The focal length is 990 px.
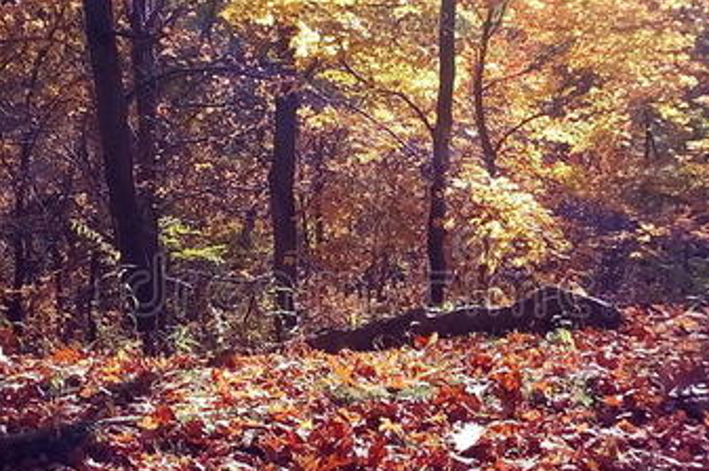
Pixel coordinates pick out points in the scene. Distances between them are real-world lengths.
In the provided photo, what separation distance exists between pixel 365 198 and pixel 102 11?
47.2 ft

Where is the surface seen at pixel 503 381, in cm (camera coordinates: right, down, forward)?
(103, 101, 680)

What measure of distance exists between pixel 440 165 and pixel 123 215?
247 inches

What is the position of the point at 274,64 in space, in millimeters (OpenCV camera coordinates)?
(-1044, -2240, 13129)

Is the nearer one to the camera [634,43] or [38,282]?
[634,43]

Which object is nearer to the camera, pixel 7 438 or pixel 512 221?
pixel 7 438

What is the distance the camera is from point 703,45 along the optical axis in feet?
96.0

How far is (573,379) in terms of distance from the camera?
6.96 m

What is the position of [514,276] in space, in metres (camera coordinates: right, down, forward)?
(3.73, 0.96, 23.11)

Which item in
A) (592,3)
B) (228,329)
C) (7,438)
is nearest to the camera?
(7,438)

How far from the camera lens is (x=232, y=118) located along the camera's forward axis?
1015 inches

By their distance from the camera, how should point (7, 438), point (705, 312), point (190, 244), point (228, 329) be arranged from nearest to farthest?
point (7, 438), point (705, 312), point (228, 329), point (190, 244)

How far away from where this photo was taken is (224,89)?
25279 mm

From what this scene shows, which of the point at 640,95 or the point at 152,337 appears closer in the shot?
the point at 152,337

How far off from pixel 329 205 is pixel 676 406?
18.7 m

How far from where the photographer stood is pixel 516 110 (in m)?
21.8

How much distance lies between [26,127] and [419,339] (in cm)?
1772

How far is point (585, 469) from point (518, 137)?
1718cm

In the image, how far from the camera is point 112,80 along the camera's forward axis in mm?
11142

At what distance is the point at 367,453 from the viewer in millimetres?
5558

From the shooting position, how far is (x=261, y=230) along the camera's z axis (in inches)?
1207

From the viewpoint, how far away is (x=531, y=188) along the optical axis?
67.9ft

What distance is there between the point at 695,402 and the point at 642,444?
31.1 inches
